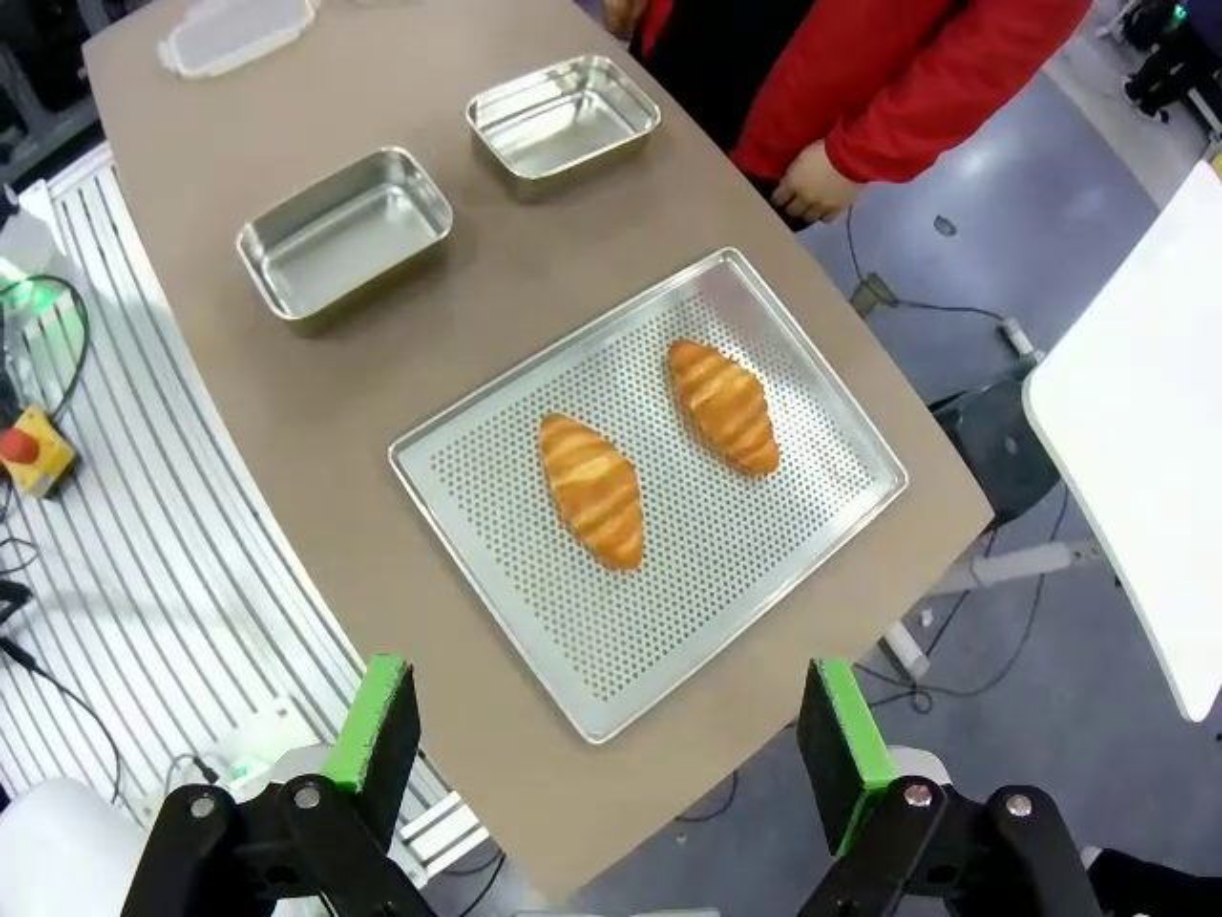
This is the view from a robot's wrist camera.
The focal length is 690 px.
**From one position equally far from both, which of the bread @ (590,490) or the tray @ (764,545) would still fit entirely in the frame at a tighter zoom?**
the bread

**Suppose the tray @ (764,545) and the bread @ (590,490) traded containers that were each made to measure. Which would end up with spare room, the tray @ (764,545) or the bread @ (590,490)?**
the bread

